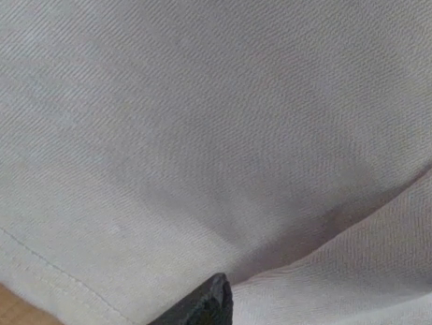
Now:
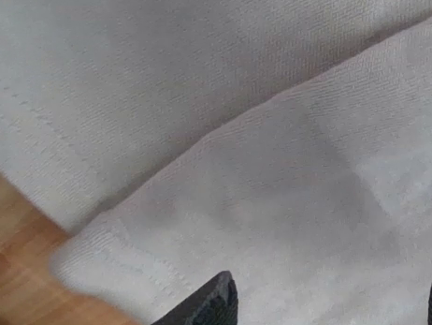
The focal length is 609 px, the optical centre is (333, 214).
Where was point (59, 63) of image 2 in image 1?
[88, 231]
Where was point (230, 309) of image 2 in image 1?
on the gripper
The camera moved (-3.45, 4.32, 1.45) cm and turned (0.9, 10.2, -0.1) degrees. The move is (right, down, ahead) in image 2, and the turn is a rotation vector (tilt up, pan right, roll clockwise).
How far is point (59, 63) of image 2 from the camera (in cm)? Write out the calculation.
In image 1: (88, 231)
Lens distortion: small
Without the rotation = (88, 231) rotated by (-0.9, -10.2, 0.1) degrees = (-49, 242)
Shift in y = 242 − 63 = 179 px
Pixels from centre = 242 − 214 = 28 px
Depth = (focal length × move down − pixels from centre × move ahead) ÷ shift = (609 × 4.32 − 28 × 1.45) ÷ 179 = (2630.88 − 40.6) ÷ 179 = 2590.28 ÷ 179 = 14.5 cm
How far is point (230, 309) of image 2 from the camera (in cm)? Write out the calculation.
In image 1: it moves with the camera, so can't triangulate
Estimated depth ≈ 13.6 cm
